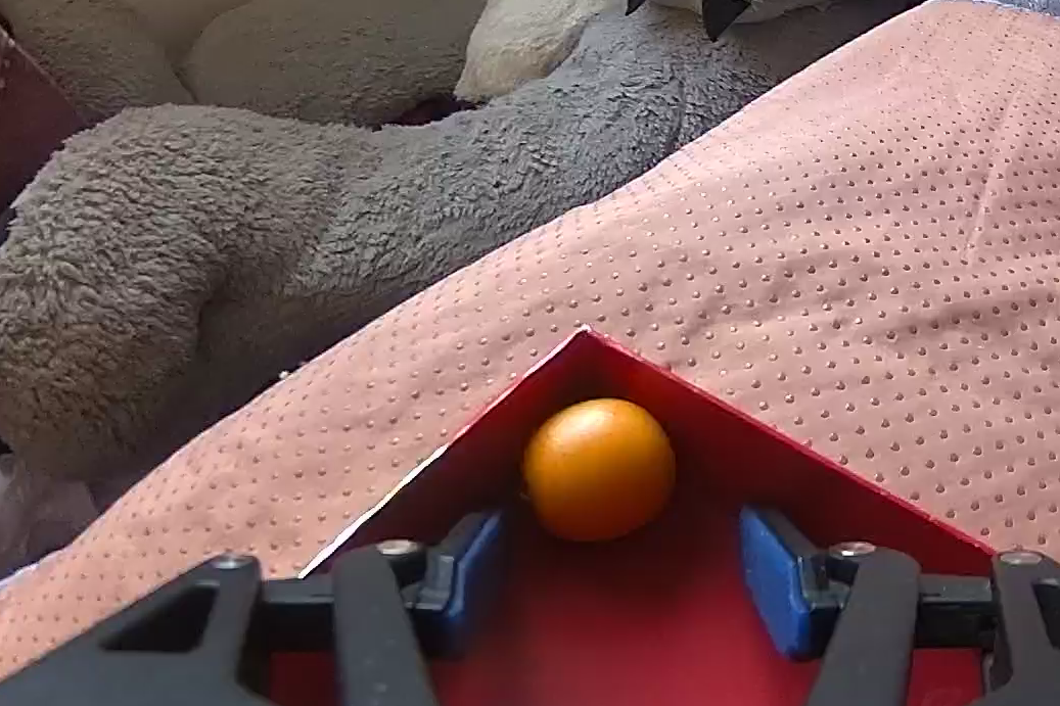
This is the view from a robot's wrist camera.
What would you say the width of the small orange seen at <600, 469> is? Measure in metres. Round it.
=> 0.03m.
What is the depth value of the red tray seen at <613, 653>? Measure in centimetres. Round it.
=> 15cm.
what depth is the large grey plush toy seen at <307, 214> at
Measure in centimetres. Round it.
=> 58cm.
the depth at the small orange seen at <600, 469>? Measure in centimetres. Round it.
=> 15cm.
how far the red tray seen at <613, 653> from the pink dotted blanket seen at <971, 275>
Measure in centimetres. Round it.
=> 15cm.
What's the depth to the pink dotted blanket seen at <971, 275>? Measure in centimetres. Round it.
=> 22cm.
